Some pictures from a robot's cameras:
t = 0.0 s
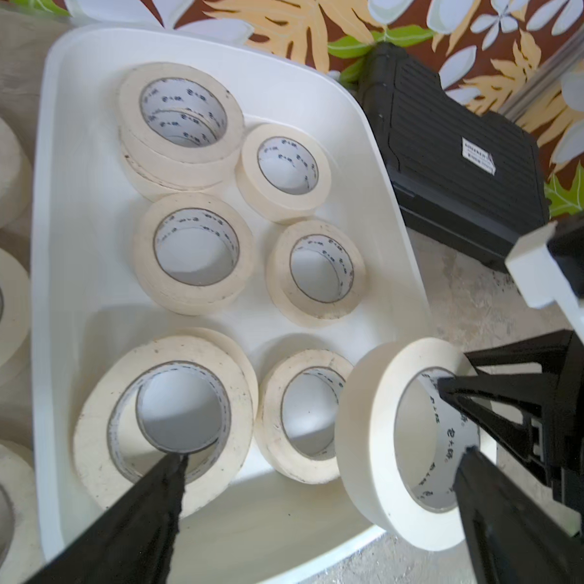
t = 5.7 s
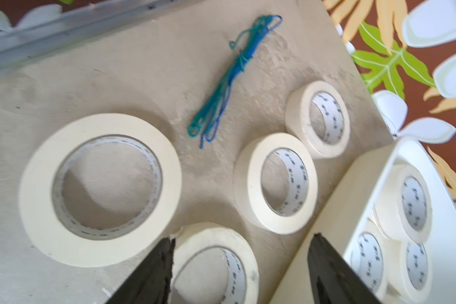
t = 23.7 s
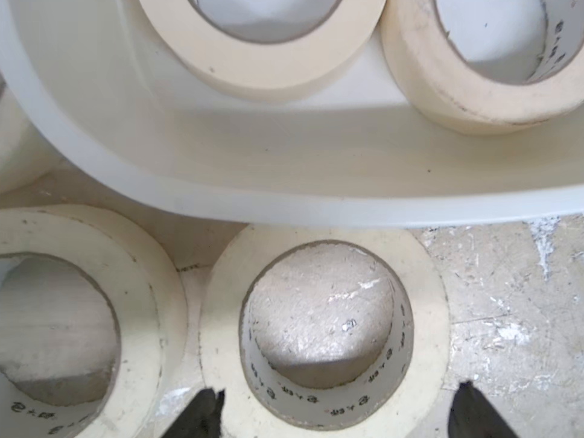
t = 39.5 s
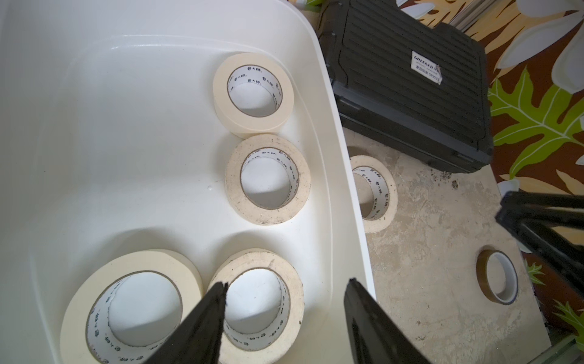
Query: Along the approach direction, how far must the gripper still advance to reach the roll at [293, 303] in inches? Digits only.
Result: 3.7
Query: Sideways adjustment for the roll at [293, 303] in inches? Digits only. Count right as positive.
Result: 0.2
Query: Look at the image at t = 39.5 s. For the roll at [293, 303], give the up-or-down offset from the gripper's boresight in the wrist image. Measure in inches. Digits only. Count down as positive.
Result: 5.8
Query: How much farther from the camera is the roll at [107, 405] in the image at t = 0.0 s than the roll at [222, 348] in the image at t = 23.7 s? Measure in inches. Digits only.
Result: 1.5
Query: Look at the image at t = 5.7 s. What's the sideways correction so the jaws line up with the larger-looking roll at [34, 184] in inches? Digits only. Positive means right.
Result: -6.1
